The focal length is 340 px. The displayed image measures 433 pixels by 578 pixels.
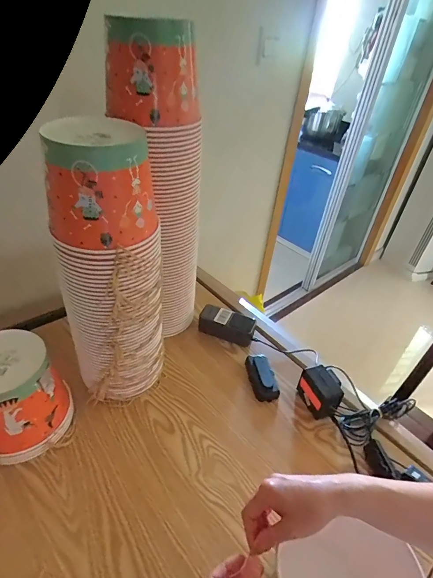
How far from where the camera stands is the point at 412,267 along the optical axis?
2579mm

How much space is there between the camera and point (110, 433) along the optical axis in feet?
2.001

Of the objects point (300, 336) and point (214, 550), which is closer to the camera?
point (214, 550)

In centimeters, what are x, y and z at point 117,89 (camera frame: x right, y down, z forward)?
(-14.6, -29.4, 50.6)

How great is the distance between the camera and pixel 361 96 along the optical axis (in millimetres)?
2154

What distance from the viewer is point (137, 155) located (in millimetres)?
429

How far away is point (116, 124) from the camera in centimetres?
47.5

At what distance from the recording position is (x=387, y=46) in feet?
6.445

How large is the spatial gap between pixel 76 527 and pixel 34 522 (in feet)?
0.197

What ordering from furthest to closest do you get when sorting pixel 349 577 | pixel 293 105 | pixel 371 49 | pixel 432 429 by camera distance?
pixel 371 49 → pixel 293 105 → pixel 432 429 → pixel 349 577

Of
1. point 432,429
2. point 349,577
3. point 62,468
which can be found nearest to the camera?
point 349,577

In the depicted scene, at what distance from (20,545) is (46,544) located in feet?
0.111

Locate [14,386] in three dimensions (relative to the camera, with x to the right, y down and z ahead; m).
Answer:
(-0.289, 0.139, 0.490)

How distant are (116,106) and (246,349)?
544 mm

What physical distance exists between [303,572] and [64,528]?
344 millimetres

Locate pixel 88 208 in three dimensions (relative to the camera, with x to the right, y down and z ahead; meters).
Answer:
(-0.160, -0.101, 0.431)

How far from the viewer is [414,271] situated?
2.529 meters

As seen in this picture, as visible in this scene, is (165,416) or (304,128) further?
(304,128)

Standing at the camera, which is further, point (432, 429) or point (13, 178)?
point (432, 429)

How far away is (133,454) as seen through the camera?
0.588 metres

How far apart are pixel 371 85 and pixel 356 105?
0.136 m

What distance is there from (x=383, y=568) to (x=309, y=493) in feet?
0.798

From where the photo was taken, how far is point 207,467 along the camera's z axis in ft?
1.915
